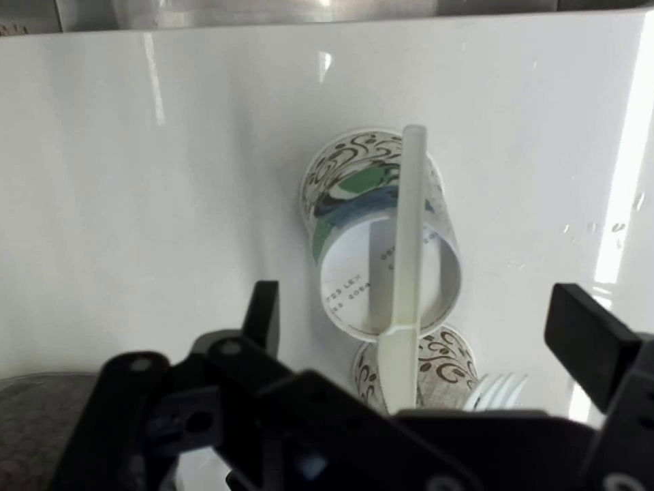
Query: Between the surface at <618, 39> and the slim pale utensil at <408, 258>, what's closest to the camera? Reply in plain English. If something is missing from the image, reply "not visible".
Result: The slim pale utensil at <408, 258> is closest.
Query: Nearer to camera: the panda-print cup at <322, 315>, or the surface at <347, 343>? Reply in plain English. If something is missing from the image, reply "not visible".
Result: not visible
